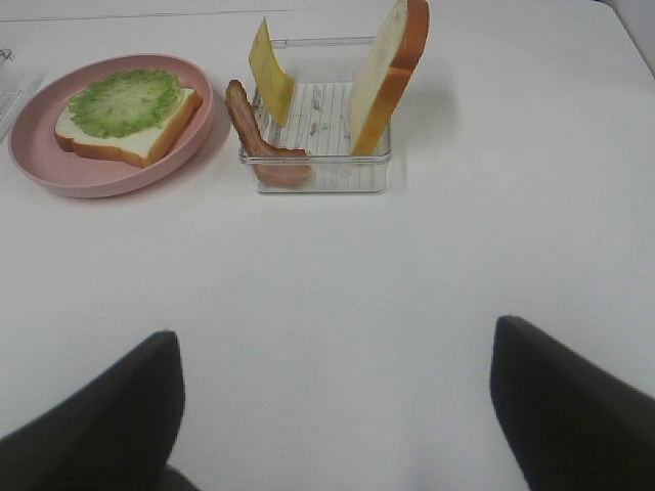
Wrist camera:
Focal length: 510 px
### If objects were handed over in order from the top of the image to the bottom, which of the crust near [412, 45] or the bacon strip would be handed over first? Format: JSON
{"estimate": "the crust"}

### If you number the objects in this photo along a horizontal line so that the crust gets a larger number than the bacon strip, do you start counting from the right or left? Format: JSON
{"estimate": "left"}

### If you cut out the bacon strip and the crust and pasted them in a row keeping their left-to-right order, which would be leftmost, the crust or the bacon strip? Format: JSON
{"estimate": "the bacon strip"}

